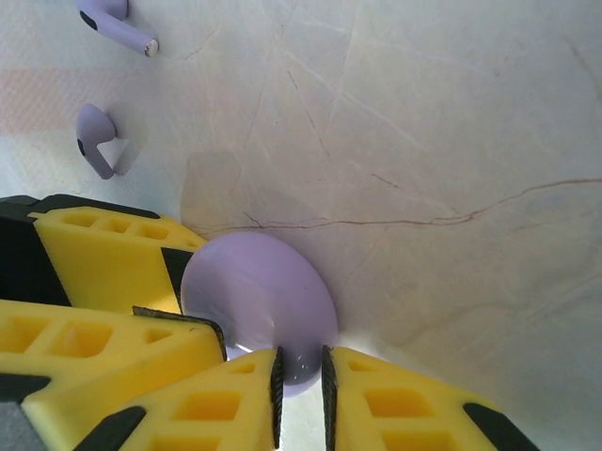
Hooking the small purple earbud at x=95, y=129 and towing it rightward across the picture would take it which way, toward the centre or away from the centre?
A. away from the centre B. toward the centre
B

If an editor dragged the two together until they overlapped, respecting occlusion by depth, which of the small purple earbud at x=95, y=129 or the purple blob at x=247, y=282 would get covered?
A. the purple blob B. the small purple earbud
B

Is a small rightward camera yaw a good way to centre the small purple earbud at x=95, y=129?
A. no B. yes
A

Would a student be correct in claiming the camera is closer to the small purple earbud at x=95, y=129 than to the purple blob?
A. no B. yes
A

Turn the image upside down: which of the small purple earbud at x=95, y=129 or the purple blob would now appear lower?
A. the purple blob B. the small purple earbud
B

